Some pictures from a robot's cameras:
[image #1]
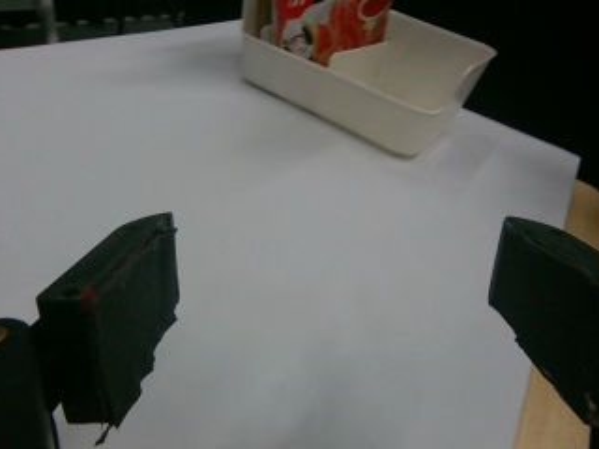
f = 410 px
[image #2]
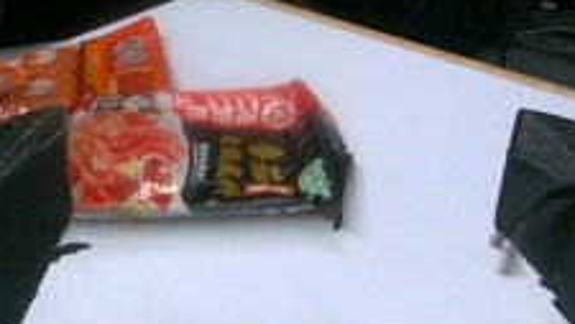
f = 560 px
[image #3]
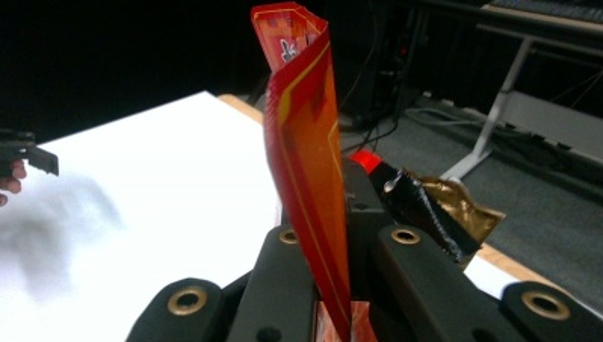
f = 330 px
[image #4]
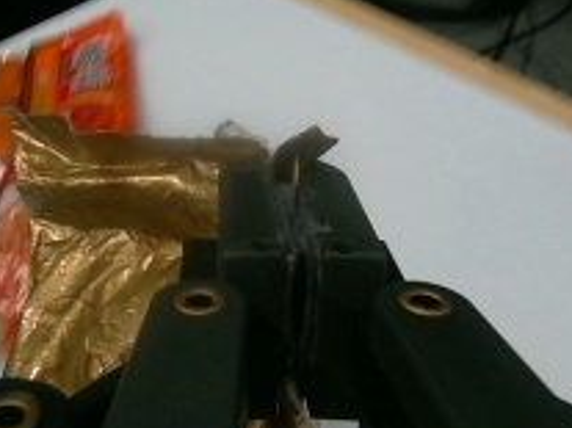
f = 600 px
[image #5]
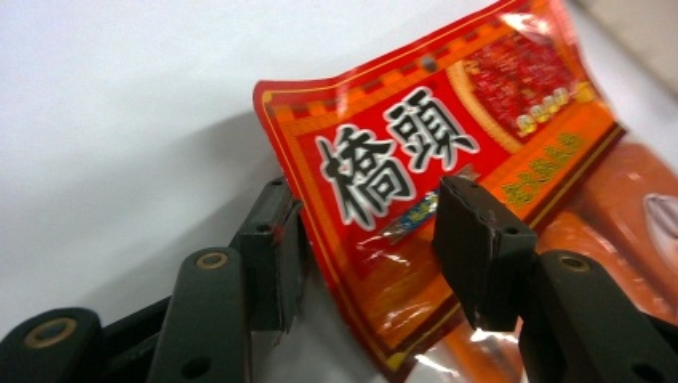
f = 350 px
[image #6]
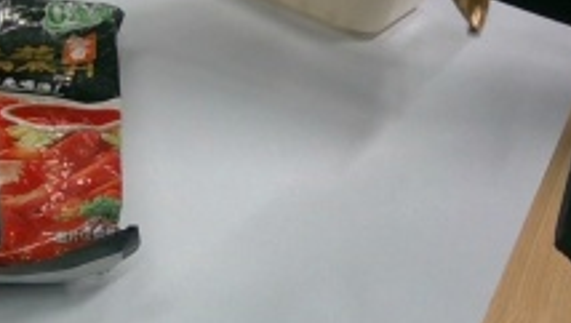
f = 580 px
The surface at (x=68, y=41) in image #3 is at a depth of 1082 millimetres.
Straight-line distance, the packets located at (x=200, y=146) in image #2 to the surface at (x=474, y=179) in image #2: 194 millimetres.
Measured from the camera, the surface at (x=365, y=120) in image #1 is 378 millimetres away.
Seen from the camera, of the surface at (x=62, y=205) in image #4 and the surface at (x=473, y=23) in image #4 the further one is the surface at (x=473, y=23) in image #4.
